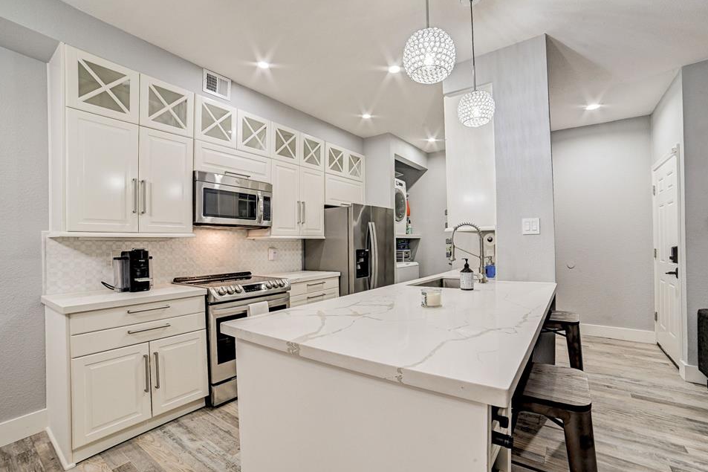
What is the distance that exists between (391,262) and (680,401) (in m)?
2.96

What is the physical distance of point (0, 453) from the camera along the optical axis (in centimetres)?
205

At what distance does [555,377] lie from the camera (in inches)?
52.5

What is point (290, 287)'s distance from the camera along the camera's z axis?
3.21 metres

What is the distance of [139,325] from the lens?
7.22ft

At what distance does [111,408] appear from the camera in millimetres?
2065

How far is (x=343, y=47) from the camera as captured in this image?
2.70 metres

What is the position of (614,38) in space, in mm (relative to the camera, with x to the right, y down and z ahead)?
(1981, -1499, 2542)

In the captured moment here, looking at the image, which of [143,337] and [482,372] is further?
[143,337]

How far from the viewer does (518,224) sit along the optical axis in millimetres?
2584

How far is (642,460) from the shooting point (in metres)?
1.82

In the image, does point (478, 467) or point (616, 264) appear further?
point (616, 264)

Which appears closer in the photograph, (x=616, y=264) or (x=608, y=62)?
(x=608, y=62)

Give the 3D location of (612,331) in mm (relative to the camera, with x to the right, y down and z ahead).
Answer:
(3224, 1195, 4130)

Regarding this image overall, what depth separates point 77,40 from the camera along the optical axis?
2260mm

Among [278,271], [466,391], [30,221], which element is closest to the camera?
[466,391]

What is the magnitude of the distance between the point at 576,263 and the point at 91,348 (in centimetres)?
506

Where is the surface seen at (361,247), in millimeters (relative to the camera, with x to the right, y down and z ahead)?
(90, 141, 3994)

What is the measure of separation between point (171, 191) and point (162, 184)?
0.08 metres

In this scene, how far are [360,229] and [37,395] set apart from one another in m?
2.99

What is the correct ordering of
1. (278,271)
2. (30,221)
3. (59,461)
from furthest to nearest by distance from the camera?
1. (278,271)
2. (30,221)
3. (59,461)

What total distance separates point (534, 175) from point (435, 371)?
2239 mm

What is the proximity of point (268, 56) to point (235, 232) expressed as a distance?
165cm
